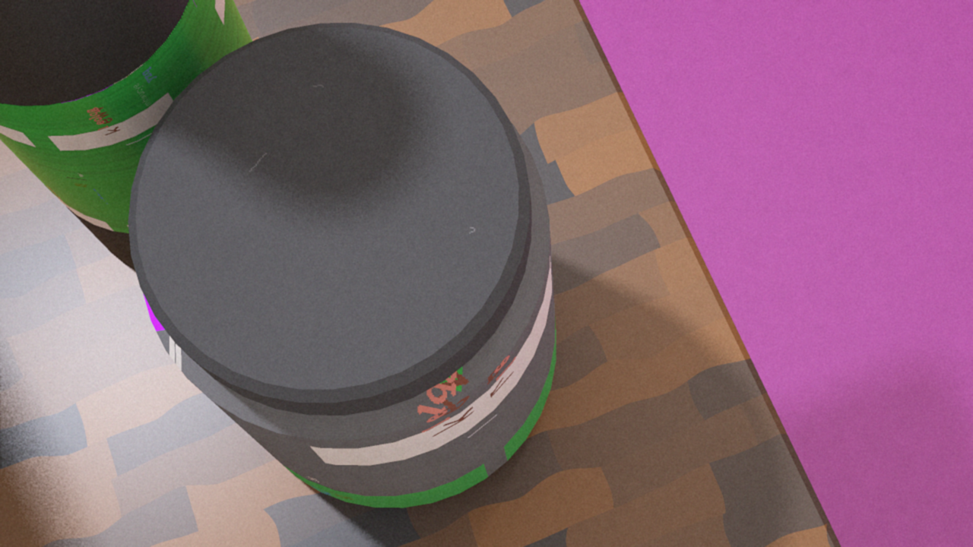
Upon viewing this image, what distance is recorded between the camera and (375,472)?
31.3 cm

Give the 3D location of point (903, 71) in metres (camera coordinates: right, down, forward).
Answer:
(0.338, -0.163, 1.186)

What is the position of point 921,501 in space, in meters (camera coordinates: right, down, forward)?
(0.322, 0.168, 1.083)

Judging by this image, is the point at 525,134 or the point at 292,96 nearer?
the point at 292,96

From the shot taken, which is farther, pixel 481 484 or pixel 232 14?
pixel 481 484

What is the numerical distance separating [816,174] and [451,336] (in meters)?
0.945

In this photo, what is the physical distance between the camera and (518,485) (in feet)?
1.206

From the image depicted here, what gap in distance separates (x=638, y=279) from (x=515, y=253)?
0.120 metres

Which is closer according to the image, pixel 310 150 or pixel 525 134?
pixel 310 150

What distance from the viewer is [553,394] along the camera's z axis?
14.73 inches

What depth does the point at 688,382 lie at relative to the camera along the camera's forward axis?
0.373 meters

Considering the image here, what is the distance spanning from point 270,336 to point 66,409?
13.8cm

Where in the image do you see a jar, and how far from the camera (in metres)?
(352, 260), 0.268 metres

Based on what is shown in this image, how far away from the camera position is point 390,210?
270 millimetres

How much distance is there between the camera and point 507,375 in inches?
11.58

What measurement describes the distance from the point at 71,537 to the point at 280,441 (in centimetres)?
10.8

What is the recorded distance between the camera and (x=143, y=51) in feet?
0.911

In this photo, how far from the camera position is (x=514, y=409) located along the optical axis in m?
0.325
